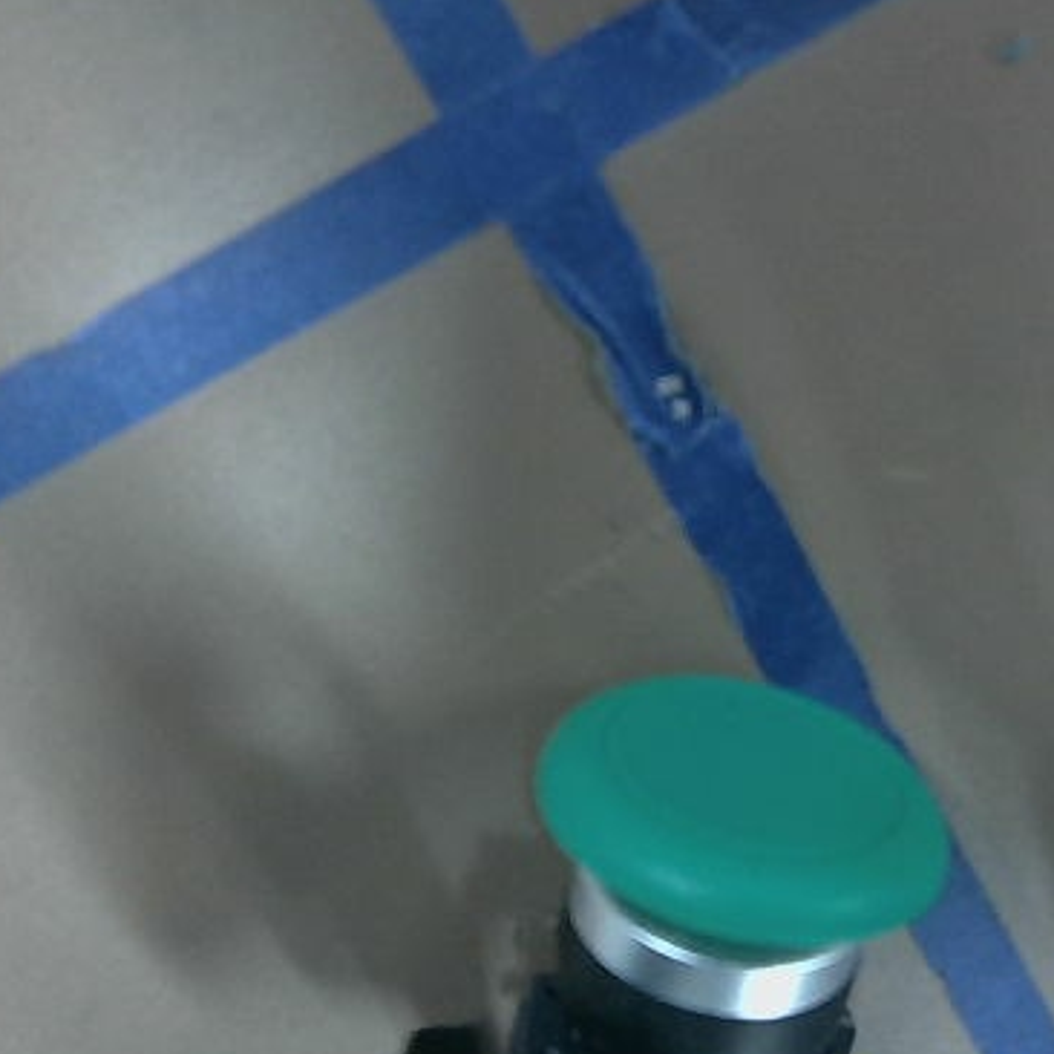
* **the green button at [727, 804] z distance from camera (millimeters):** 121
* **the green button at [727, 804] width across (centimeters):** 3.9
